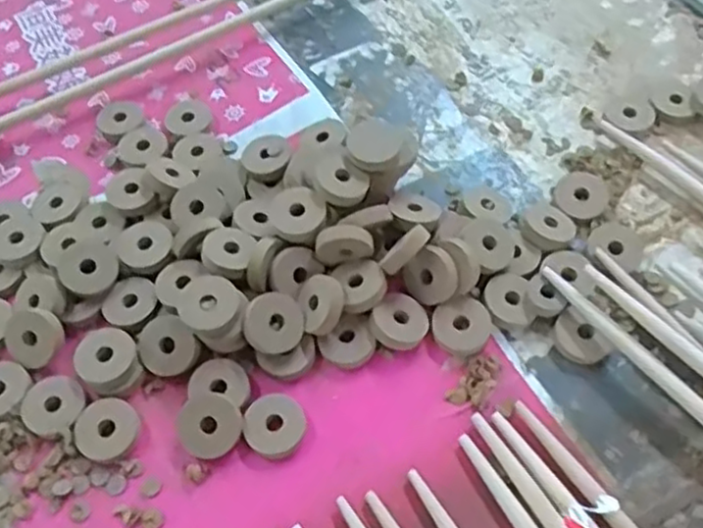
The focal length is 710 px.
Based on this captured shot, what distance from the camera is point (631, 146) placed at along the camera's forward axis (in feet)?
1.643

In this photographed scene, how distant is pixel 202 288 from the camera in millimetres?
412

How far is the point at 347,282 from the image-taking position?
0.429 m

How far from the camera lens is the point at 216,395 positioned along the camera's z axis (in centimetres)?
39.8

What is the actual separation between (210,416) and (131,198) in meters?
0.167

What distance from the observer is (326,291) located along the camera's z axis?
41.7cm

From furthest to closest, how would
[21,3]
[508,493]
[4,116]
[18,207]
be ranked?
[21,3]
[4,116]
[18,207]
[508,493]

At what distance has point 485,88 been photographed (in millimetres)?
539

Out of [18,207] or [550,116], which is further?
[550,116]

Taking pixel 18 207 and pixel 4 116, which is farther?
pixel 4 116

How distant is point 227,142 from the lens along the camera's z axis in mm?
512

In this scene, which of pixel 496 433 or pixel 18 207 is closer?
pixel 496 433

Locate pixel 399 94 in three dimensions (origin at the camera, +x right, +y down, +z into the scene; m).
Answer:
(0.037, -0.129, 0.539)

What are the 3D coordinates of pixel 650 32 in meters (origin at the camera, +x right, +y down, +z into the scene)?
(0.238, -0.184, 0.563)

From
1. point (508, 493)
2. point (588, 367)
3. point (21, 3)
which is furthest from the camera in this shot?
point (21, 3)

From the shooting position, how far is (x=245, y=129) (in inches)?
20.39

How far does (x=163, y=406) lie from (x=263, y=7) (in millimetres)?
344

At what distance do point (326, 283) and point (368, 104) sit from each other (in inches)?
6.89

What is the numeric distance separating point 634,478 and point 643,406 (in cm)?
4.3

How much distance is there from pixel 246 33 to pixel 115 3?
0.412 feet

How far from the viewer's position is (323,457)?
1.278 feet

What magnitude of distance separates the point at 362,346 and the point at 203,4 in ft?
1.082

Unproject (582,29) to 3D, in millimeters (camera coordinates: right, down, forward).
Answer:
(187, -189, 570)
